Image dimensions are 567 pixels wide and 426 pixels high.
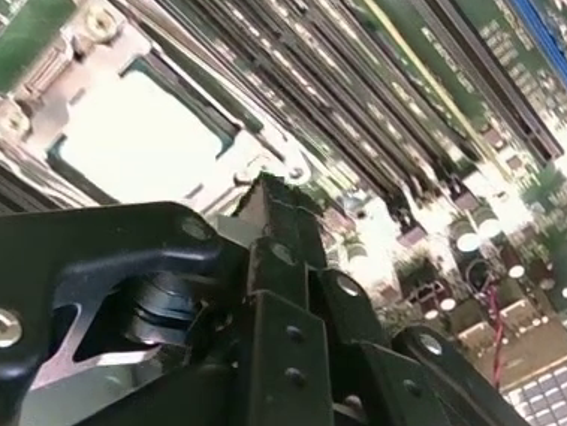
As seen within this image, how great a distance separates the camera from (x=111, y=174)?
199 mm

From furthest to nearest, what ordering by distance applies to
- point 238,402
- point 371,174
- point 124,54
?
1. point 371,174
2. point 124,54
3. point 238,402

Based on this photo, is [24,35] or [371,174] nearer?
[24,35]

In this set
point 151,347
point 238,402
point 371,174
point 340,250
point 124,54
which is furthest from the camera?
point 340,250

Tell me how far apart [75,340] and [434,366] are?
0.211 feet

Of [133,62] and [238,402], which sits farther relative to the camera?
[133,62]

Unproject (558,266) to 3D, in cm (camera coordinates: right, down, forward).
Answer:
(10.9, 2.2, 24.3)

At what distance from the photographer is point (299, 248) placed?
130 mm

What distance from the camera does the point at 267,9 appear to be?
6.92 inches

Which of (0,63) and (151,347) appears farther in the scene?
(0,63)

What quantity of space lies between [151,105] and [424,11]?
8.5cm

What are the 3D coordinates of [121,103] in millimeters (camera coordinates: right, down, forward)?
(-50, -34, 184)

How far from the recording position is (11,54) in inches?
7.06

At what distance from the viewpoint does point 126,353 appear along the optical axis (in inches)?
3.98

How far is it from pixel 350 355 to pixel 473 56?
116 mm

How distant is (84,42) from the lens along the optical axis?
0.571ft

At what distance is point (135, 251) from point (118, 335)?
18mm

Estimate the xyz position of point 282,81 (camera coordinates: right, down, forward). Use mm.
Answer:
(-1, -41, 188)

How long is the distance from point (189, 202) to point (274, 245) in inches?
3.74

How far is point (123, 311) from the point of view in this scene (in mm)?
103

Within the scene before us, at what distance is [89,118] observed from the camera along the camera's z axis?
0.611 ft

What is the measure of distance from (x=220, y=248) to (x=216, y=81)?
9.0 centimetres

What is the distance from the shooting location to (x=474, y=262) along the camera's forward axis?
236 millimetres
